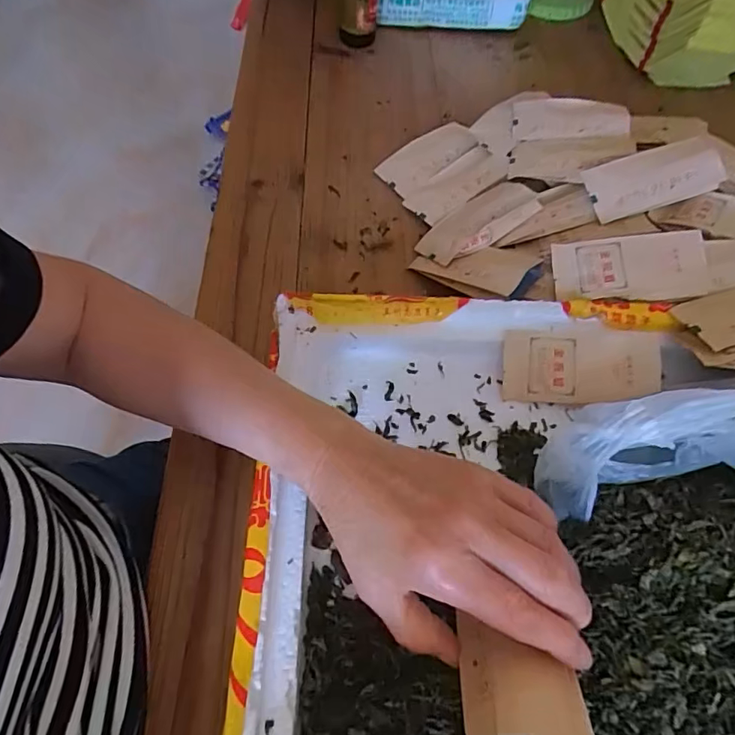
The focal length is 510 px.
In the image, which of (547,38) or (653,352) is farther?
(547,38)

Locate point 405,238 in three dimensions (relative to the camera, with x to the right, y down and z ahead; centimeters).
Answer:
(3.6, -12.2, 48.0)

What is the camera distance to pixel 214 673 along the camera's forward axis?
30.7 cm

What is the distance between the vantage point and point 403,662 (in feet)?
0.923

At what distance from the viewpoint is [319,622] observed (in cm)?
29.0

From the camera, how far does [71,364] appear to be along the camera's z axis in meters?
0.303

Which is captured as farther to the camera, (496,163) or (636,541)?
(496,163)

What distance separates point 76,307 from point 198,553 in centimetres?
17.4

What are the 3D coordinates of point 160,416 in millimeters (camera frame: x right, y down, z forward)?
(-129, 31, 319)

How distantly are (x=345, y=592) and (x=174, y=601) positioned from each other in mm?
116

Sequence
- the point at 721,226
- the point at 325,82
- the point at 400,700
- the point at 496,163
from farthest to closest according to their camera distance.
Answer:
1. the point at 325,82
2. the point at 496,163
3. the point at 721,226
4. the point at 400,700

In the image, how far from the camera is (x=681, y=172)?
0.433m

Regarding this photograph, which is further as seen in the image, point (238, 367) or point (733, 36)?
point (733, 36)

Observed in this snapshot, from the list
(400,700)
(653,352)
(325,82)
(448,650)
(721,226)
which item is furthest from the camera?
(325,82)

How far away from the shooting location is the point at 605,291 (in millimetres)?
392

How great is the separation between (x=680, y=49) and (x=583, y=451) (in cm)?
53.5

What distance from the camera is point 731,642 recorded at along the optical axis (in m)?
0.267

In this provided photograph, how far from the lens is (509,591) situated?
0.221 metres

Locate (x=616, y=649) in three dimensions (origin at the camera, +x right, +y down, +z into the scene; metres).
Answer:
(0.131, 0.149, 0.269)

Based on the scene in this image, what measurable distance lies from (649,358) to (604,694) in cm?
22.1

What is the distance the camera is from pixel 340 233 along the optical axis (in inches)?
18.90

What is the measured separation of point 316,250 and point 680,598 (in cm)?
37.5

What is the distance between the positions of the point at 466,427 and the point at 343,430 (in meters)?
0.118
